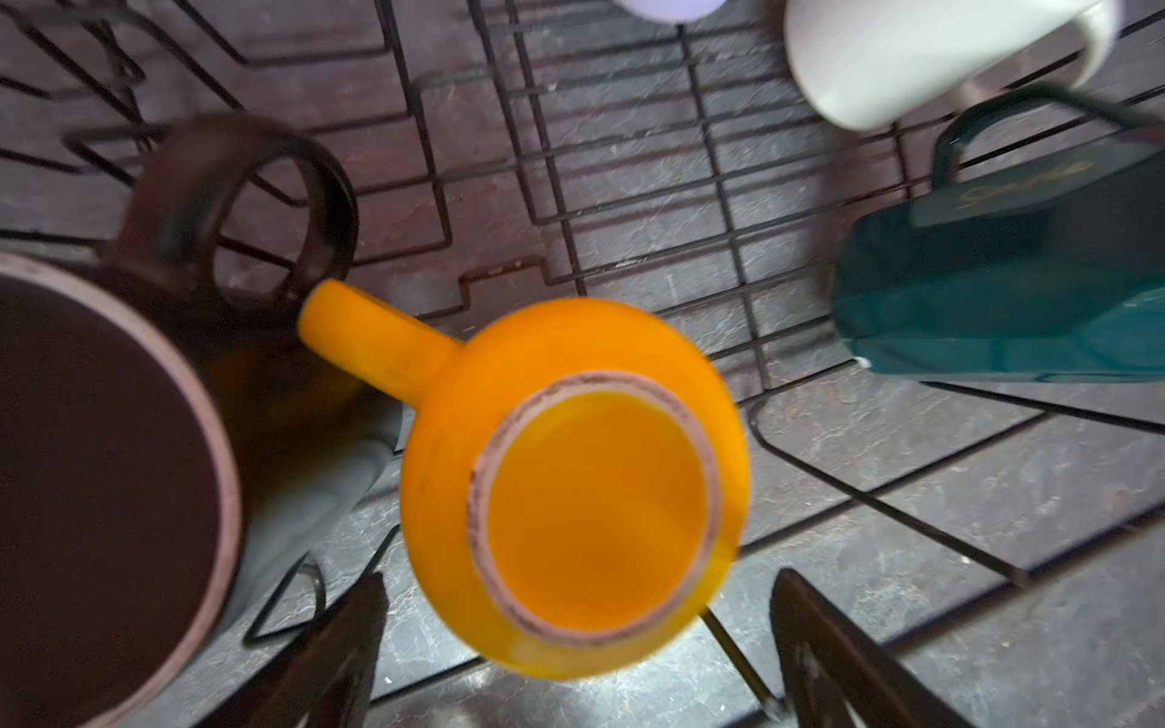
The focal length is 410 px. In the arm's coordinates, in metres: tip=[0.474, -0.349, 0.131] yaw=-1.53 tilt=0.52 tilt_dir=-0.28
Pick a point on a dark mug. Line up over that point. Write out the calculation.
Dark mug: pixel (192, 446)
Going straight down, the gripper lands at: (574, 598)
Gap right in the image ≈ -0.070 m
Gap up in the image ≈ 0.037 m
Image right, in the arm's axes = (cos(yaw), sin(yaw)) = (cos(-1.53), sin(-1.53)) = (0.041, -0.999)
Image up, in the arm's axes = (-sin(yaw), cos(yaw)) = (0.999, 0.041)
Move = gap right · image right + gap up · image up = -0.070 · (0.041, -0.999) + 0.037 · (0.999, 0.041) = (0.034, 0.071) m
Target = tip + move = (0.474, -0.349) + (0.034, 0.071) = (0.508, -0.278) m
Length of the move = √(0.034² + 0.071²) = 0.079 m
Lined up already (within 0.02 m)? 0.079 ≥ 0.02, so no
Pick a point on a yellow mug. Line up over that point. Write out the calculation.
Yellow mug: pixel (576, 474)
Going straight down, the gripper lands at: (574, 598)
Gap right in the image ≈ -0.002 m
Gap up in the image ≈ 0.029 m
Image right, in the arm's axes = (cos(yaw), sin(yaw)) = (cos(-1.53), sin(-1.53)) = (0.041, -0.999)
Image up, in the arm's axes = (-sin(yaw), cos(yaw)) = (0.999, 0.041)
Move = gap right · image right + gap up · image up = -0.002 · (0.041, -0.999) + 0.029 · (0.999, 0.041) = (0.029, 0.003) m
Target = tip + move = (0.474, -0.349) + (0.029, 0.003) = (0.503, -0.346) m
Length of the move = √(0.029² + 0.003²) = 0.029 m
Lined up already (within 0.02 m)? 0.029 ≥ 0.02, so no
